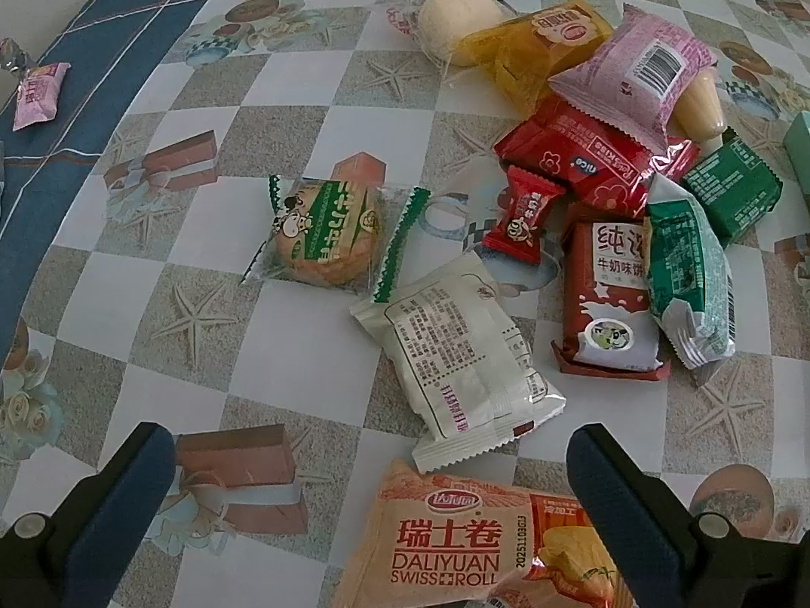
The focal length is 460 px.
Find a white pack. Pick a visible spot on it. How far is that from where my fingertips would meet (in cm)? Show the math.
Where the fingertips would meet: at (367, 415), depth ~ 13.1 cm
White pack: at (461, 357), depth ~ 17.7 cm
Forward = object depth - fingertip depth = 17.7 - 13.1 = 4.6 cm
Right of the fingertips ~ 3.7 cm
Down from the fingertips ~ -1.0 cm
Total distance = sqrt(forward**2 + right**2 + down**2) = sqrt(4.6**2 + 3.7**2 + (-1.0)**2) = 6.0 cm
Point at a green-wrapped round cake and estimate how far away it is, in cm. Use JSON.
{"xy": [329, 232], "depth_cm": 20.8}
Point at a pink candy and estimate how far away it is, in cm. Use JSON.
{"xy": [39, 97], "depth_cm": 33.0}
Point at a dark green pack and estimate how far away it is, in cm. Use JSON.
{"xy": [731, 187], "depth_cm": 17.7}
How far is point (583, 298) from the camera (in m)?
0.171
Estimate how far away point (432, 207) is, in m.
0.229
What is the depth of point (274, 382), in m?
0.205
